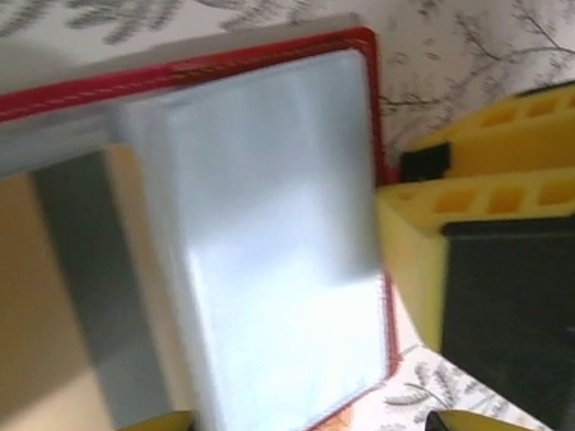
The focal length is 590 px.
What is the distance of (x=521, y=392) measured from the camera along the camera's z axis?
0.130m

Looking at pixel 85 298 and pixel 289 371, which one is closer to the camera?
pixel 85 298

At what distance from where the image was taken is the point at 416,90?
17.1cm

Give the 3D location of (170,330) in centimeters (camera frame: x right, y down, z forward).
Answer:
(-2.4, 2.4, 12.3)

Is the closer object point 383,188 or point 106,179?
point 106,179

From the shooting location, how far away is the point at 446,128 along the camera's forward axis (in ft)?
0.552

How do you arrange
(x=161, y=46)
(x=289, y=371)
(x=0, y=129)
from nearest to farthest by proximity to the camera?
1. (x=0, y=129)
2. (x=161, y=46)
3. (x=289, y=371)

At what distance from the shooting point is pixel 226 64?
0.411 ft

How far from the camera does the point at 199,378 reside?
0.131m

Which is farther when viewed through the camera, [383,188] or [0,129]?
[383,188]

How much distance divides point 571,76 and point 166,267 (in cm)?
18.8

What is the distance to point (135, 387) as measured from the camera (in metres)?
0.117

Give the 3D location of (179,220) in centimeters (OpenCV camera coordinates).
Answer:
(-2.2, 0.1, 12.0)

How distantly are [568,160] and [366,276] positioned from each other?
0.194 ft

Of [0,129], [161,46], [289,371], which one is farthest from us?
[289,371]

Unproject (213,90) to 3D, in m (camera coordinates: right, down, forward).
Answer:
(-0.015, -0.025, 0.119)

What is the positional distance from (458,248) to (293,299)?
0.044 meters

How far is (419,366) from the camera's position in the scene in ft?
0.665

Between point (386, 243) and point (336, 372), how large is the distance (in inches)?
1.50

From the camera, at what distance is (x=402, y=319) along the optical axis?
0.625 ft

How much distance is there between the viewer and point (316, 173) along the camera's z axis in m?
0.139

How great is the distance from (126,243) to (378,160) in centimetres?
7.7
